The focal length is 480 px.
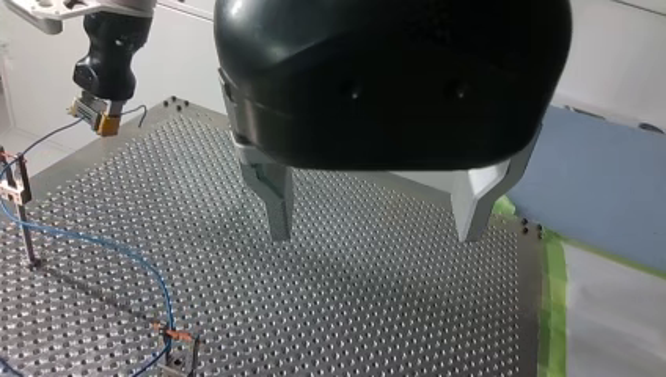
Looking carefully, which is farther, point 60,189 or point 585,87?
point 585,87

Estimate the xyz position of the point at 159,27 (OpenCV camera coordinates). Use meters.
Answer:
(-0.538, -0.520, 1.454)

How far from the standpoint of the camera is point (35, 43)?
1664 millimetres

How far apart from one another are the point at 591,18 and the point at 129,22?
1.147 metres

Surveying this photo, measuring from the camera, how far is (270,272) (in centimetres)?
67.8

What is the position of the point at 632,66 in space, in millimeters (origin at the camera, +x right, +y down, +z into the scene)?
(784, -351, 1271)

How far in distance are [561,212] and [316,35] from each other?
1.046 meters

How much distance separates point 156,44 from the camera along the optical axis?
148.9cm

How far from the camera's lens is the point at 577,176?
3.599 ft

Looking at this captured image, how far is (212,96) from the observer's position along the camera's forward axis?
1531 millimetres

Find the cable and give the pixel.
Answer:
[118, 248]

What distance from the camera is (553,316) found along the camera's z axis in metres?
0.732

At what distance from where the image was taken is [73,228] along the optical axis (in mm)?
665

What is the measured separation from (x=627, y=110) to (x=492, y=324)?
970mm

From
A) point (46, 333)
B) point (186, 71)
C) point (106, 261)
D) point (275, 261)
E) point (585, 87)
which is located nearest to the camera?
point (46, 333)

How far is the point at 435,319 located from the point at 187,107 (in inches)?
26.41

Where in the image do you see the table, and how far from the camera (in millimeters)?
(354, 313), 651 millimeters

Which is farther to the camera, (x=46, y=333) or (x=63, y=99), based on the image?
(x=63, y=99)

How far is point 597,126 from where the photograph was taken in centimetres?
124.6
